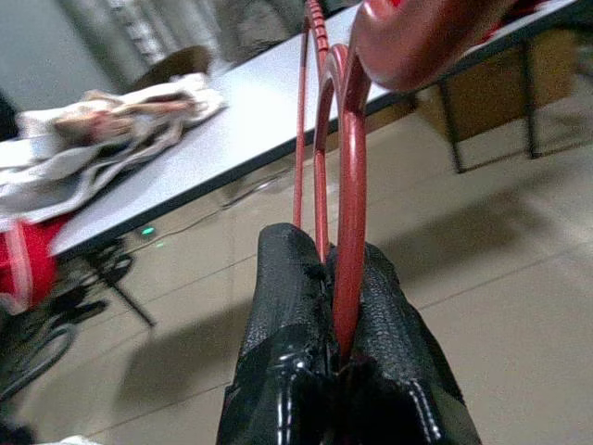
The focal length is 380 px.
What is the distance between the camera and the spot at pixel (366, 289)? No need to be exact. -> 3 inches
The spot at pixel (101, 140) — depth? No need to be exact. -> 22 inches
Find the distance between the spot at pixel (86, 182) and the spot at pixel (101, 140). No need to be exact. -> 3 inches
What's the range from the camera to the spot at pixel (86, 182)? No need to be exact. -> 23 inches
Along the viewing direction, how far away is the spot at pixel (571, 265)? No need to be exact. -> 37 inches
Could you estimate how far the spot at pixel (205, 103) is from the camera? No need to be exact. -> 28 inches
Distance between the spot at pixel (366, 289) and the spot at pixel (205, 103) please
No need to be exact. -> 28 inches
